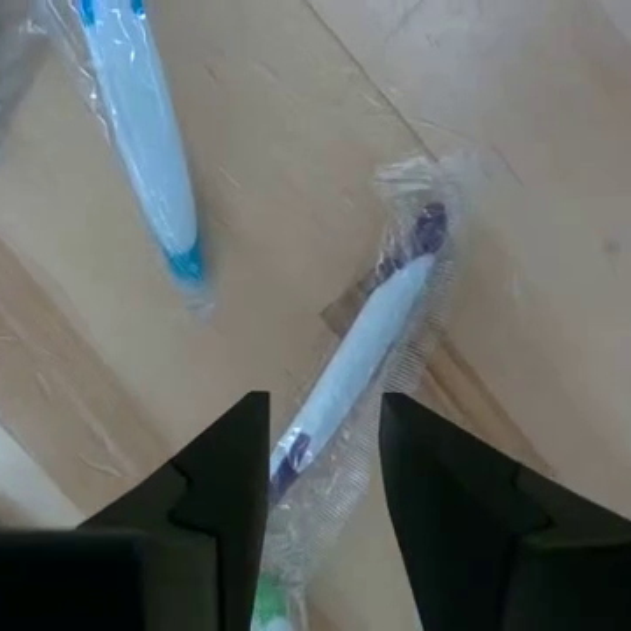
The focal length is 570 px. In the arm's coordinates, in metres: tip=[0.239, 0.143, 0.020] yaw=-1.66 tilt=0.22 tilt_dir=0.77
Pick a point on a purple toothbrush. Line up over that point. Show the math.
Purple toothbrush: at (363, 356)
Spot straight below the gripper: (336, 365)
Offset right in the picture ≈ 0.007 m
Offset up in the picture ≈ 0.003 m
Picture right, in the arm's axes = (cos(yaw), sin(yaw)) = (cos(-1.66), sin(-1.66)) = (-0.089, -0.996)
Picture up, in the arm's axes = (-sin(yaw), cos(yaw)) = (0.996, -0.089)
Move = offset right · picture right + offset up · picture up = 0.007 · (-0.089, -0.996) + 0.003 · (0.996, -0.089) = (0.002, -0.007) m
New position = tip + move = (0.239, 0.143) + (0.002, -0.007) = (0.241, 0.136) m
Distance to move = √(0.002² + (-0.007)²) = 0.007 m
Lined up before moving (within 0.02 m)? 0.007 < 0.02, so yes
